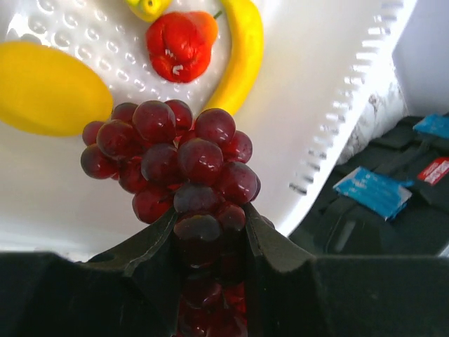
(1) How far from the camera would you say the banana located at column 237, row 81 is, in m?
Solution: 0.295 m, roughly.
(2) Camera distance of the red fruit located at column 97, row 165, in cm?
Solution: Maybe 14.3 cm.
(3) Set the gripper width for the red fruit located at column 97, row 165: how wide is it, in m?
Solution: It measures about 0.020 m.
